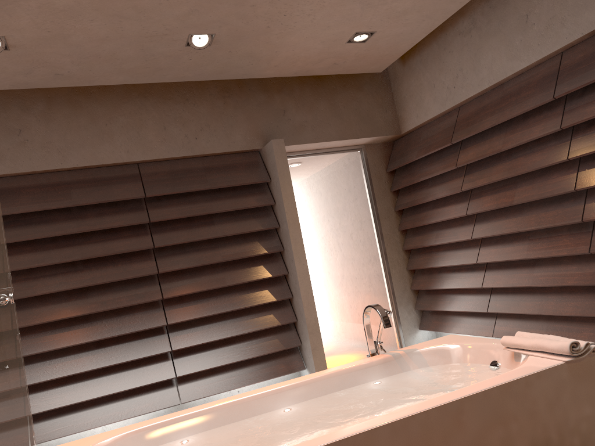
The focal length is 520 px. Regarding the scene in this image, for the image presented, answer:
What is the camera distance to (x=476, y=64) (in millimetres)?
3744

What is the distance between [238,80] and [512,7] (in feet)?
6.87

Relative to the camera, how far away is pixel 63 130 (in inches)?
146

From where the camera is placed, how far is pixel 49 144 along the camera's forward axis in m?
3.66

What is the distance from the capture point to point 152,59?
3.35 metres

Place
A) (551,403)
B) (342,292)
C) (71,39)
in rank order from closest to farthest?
(551,403), (71,39), (342,292)

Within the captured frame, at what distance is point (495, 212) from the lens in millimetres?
3810

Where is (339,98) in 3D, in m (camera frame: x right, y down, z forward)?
(0.37, -1.10, 4.56)

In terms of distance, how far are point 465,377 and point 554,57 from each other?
2180 millimetres

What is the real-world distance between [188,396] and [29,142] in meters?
2.12

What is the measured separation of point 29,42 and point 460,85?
293 cm

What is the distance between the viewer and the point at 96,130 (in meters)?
3.79

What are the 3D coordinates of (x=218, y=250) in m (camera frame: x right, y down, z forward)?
(-0.61, 0.21, 3.96)

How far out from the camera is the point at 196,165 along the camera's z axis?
4062 mm

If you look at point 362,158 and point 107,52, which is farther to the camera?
point 362,158

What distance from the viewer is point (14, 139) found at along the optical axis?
141 inches

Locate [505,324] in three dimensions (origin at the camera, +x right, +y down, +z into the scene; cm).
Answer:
(155, 75, 383)

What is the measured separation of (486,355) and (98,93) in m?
3.18

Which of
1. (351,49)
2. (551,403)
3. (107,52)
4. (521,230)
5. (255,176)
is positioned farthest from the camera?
(255,176)

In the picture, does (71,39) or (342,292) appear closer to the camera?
(71,39)

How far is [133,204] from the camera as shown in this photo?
12.5 feet

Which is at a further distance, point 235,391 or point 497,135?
point 235,391

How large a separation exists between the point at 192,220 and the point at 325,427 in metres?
2.36
